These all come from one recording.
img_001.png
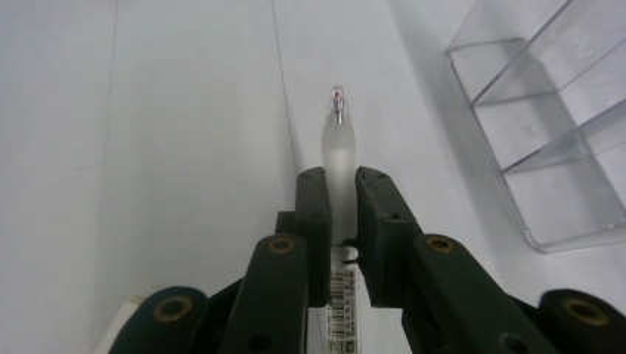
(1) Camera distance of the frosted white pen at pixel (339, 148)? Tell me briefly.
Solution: The depth is 9.5 cm.
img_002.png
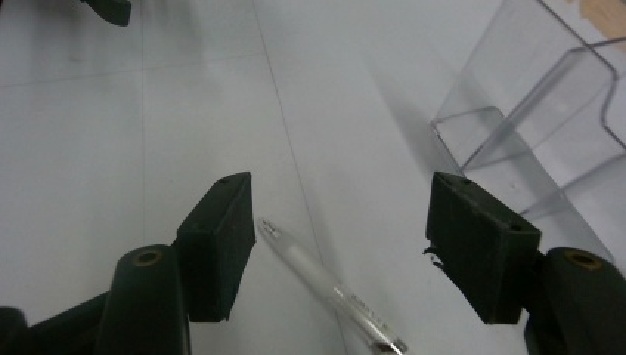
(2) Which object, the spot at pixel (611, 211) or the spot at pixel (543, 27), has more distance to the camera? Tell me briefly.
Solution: The spot at pixel (611, 211) lies farther out.
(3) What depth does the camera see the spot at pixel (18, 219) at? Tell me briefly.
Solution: Somewhere near 17.5 cm.
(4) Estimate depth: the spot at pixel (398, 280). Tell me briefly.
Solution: That's 17.2 cm.
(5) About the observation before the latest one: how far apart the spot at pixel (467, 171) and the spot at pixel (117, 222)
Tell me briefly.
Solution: I'd say 17.2 cm.
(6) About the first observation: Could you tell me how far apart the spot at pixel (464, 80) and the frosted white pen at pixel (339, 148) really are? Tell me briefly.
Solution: It comes to 13.0 cm.
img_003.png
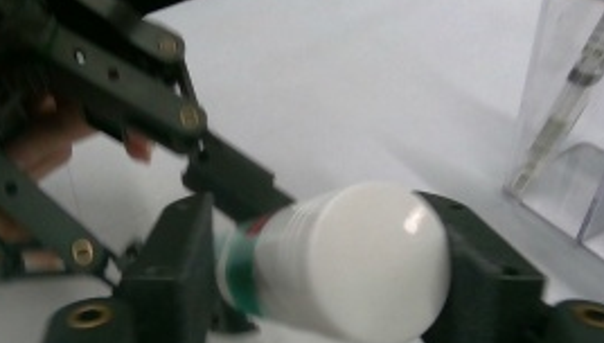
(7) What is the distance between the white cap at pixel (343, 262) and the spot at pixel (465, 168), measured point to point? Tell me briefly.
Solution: Roughly 19.7 cm.
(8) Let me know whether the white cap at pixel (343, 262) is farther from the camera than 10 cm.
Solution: No.
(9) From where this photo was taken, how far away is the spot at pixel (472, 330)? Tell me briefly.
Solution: Maybe 7.4 cm.
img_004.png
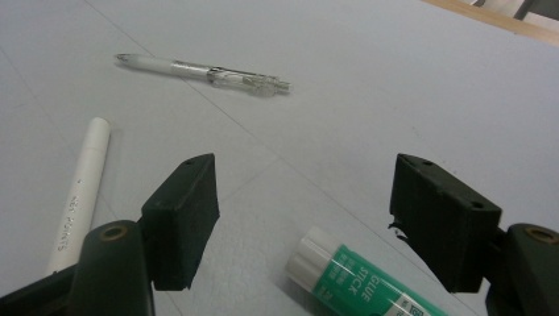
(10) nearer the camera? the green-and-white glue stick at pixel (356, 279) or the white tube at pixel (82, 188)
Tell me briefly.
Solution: The green-and-white glue stick, by the look of it.
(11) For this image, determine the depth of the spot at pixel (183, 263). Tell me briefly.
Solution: Close to 6.9 cm.
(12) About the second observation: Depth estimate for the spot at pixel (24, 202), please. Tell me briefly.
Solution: Maybe 18.0 cm.
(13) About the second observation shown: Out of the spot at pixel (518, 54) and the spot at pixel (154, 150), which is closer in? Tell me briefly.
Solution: The closer one is the spot at pixel (518, 54).
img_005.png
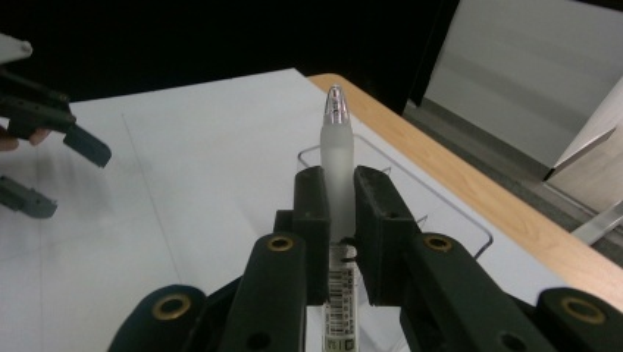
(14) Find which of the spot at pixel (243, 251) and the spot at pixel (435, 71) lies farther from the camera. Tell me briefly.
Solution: The spot at pixel (435, 71) sits farther back.
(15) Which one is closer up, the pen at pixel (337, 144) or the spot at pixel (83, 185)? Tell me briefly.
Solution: The pen at pixel (337, 144) is closer.
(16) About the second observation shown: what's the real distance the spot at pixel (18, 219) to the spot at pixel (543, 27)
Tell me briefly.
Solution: Roughly 27.3 cm.
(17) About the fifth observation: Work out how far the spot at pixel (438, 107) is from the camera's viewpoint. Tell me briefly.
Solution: Roughly 183.4 cm.
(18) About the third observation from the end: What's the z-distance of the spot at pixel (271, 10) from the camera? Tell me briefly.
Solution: Looks like 42.0 cm.
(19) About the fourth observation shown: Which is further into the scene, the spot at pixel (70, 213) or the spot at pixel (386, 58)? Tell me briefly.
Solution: The spot at pixel (386, 58) is the more distant one.
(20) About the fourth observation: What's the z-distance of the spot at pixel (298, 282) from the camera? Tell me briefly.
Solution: 12.0 cm from the camera.
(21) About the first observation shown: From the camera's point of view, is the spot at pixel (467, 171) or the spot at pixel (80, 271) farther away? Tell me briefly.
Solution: That would be the spot at pixel (467, 171).
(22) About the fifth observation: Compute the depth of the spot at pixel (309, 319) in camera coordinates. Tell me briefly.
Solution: It's 24.4 cm away.
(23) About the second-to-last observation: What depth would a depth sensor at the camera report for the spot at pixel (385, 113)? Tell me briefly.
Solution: The depth is 21.0 cm.
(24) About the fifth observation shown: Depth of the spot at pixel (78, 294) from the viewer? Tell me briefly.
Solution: About 24.1 cm from the camera.
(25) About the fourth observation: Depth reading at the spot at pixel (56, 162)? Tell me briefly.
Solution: 17.1 cm from the camera.
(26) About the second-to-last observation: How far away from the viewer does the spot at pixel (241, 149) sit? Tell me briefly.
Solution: It's 18.3 cm away.
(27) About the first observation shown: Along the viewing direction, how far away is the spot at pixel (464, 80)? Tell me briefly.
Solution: It's roughly 18.6 cm from the lens.
